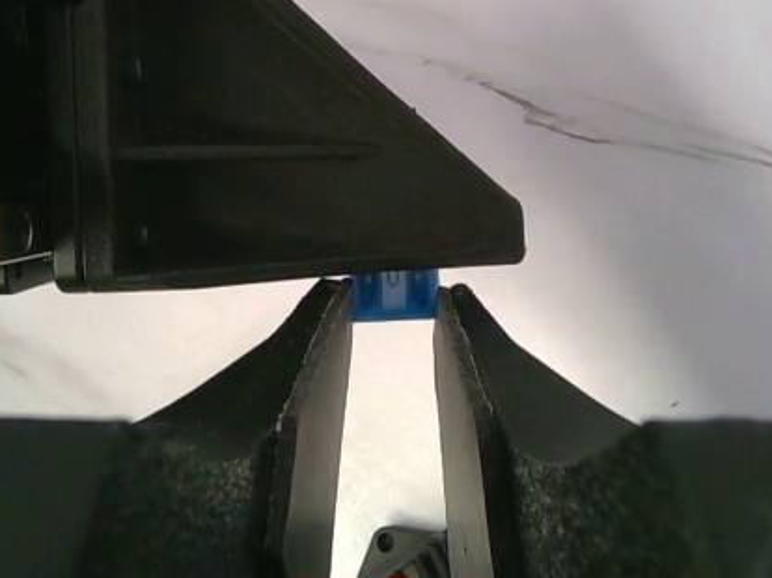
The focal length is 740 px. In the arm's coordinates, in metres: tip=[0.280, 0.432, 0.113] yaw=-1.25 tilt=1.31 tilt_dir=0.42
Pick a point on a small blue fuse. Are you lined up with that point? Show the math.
Small blue fuse: at (394, 293)
Going straight down, the gripper lands at: (378, 298)
Error right in the picture ≈ 0.004 m
Error up in the picture ≈ 0.000 m
Picture right, in the arm's axes = (cos(yaw), sin(yaw)) = (cos(-1.25), sin(-1.25)) = (0.315, -0.949)
Picture up, in the arm's axes = (-sin(yaw), cos(yaw)) = (0.949, 0.315)
Move = error right * picture right + error up * picture up = 0.004 * (0.315, -0.949) + 0.000 * (0.949, 0.315) = (0.001, -0.004) m
New position = tip + move = (0.280, 0.432) + (0.001, -0.004) = (0.281, 0.428) m
Length of the move = sqrt(0.001^2 + (-0.004)^2) = 0.004 m
Lined up (within 0.02 m)? 0.004 < 0.02, so yes
